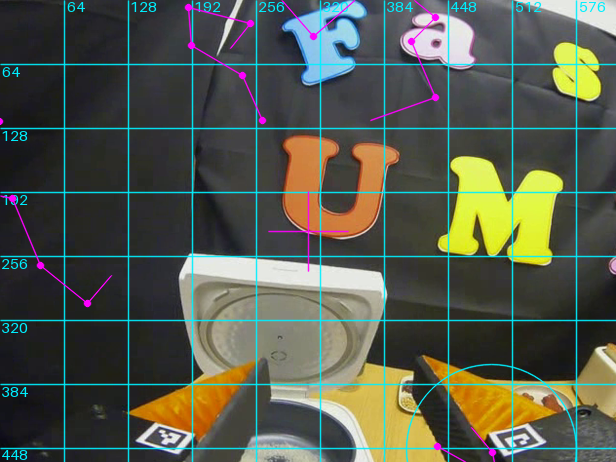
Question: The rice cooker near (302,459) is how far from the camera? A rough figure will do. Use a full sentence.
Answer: Looking through the camera, the rice cooker near (302,459) is about 35 cm away.

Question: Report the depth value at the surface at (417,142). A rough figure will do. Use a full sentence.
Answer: The range from the camera to the surface at (417,142) is 74 cm.

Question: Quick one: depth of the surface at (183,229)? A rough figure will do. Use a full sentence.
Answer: The estimated depth of the surface at (183,229) from the camera is 87 cm.

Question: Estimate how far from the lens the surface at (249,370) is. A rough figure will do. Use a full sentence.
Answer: Measured from the camera, the surface at (249,370) is 13 cm away.

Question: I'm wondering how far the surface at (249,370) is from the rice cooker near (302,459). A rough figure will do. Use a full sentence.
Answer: Measured in 3D, the distance from the rice cooker near (302,459) to the surface at (249,370) is 38 cm.

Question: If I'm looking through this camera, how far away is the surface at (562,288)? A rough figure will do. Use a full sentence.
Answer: The surface at (562,288) lies at roughly 63 cm from the camera.

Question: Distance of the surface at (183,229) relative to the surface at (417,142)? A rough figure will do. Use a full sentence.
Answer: The distance separating the surface at (417,142) and the surface at (183,229) is roughly 71 cm.

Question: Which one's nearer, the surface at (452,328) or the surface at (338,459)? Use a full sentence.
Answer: For the surface at (452,328) versus the surface at (338,459), closer to the camera is the surface at (338,459).

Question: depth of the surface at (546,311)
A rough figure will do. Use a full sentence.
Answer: The surface at (546,311) is at a depth of 65 cm.

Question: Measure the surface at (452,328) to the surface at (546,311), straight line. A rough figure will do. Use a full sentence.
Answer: The surface at (452,328) and the surface at (546,311) sit about 29 cm from each other.

